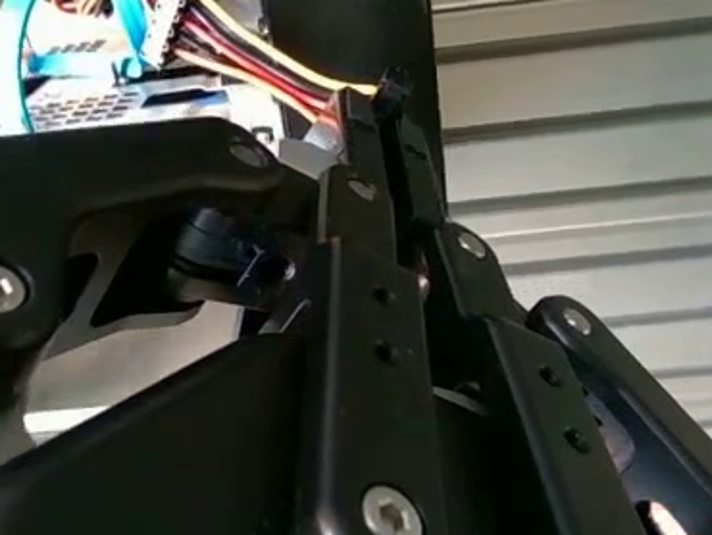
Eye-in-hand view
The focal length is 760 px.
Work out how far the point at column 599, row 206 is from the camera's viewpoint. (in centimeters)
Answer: 39 centimeters, roughly.
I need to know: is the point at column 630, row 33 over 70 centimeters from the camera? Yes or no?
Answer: no
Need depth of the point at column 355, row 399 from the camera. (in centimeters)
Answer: Estimated at 8 centimeters.
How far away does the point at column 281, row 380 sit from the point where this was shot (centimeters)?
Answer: It's roughly 8 centimeters from the lens.
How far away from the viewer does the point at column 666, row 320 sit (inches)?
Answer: The depth is 17 inches.
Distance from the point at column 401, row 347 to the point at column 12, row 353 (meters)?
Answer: Somewhere around 0.04 meters.
